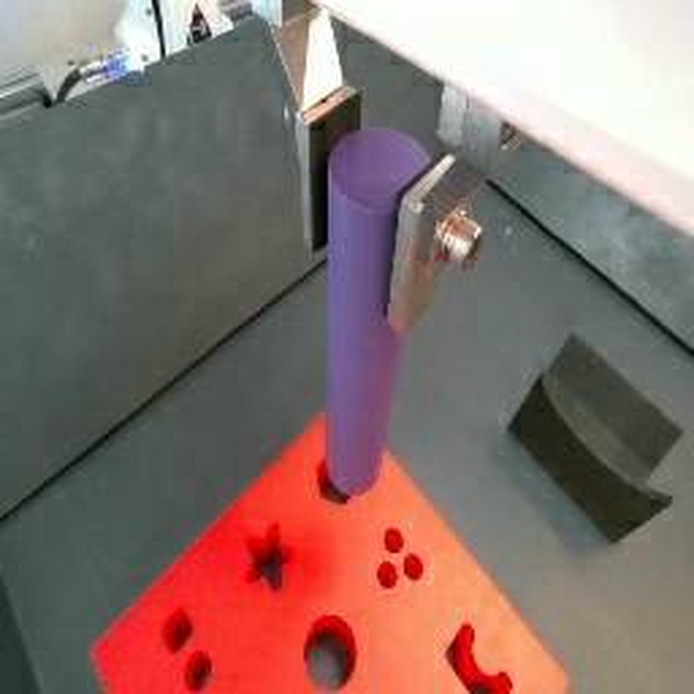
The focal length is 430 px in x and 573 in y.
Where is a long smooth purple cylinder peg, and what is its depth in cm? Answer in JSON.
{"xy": [361, 329], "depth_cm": 16.1}
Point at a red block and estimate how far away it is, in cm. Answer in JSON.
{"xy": [245, 584], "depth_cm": 30.0}
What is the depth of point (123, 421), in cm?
40.4
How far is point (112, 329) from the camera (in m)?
0.387
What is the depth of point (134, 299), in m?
0.395
